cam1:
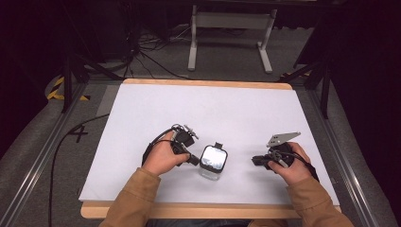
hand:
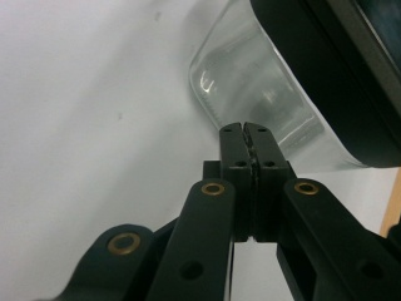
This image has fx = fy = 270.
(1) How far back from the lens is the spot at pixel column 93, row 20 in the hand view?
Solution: ~12.6cm
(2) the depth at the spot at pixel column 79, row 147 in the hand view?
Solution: ~11.7cm
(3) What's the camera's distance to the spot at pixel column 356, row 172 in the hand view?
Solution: ~16.2cm
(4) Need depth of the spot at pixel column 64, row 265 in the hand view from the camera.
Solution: ~10.8cm
